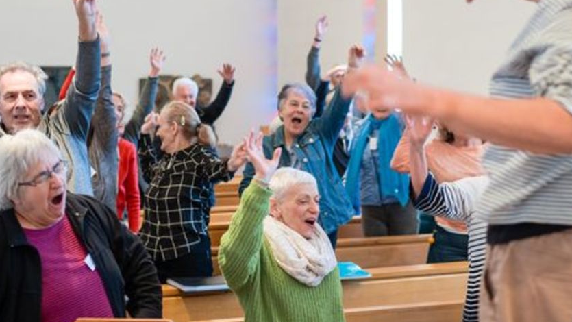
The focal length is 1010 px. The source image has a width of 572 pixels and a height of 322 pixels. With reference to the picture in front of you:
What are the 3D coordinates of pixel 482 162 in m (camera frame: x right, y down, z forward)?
(0.32, 0.00, 1.67)

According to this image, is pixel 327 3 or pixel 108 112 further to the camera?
pixel 327 3

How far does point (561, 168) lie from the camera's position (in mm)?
1517

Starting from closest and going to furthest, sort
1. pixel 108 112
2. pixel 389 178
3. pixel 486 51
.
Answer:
pixel 108 112, pixel 389 178, pixel 486 51

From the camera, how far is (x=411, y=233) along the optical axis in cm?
673

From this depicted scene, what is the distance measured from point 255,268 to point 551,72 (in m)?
2.00

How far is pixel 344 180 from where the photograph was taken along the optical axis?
6269 mm

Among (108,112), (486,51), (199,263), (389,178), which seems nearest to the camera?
(108,112)

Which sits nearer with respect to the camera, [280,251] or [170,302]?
[280,251]

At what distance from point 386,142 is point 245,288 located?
3.17 meters

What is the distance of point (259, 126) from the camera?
15059 mm

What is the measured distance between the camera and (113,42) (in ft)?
46.9

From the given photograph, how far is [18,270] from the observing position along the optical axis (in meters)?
2.66

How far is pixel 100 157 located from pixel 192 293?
710mm

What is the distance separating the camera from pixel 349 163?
6.05 m

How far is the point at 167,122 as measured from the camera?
519 cm

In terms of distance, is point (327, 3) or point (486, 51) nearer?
point (486, 51)

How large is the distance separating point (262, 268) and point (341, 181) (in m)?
2.34

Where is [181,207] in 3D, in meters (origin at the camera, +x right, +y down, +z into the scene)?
(-0.53, 0.23, 5.09)

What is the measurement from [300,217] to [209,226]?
3006 mm

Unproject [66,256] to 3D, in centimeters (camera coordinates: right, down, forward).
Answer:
(-61, 26, 278)

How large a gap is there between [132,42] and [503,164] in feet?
43.2

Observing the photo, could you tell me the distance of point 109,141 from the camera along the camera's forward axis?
419 centimetres
